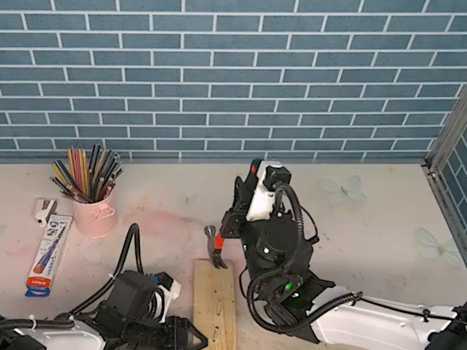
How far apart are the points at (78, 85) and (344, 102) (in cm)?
59.5
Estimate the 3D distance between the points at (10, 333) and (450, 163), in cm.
113.0
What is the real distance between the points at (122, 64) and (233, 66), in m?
0.234
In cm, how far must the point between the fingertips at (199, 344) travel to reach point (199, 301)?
8.5
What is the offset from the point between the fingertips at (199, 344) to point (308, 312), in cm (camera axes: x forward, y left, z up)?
-25.6, -12.9, 11.0
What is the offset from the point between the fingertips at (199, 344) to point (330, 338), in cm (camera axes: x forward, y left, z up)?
-27.3, -15.3, 8.2
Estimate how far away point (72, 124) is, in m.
1.190
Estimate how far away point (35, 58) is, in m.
1.052
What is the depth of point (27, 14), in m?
0.970
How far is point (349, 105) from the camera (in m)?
1.141
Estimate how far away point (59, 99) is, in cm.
112.9
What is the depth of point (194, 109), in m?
1.153
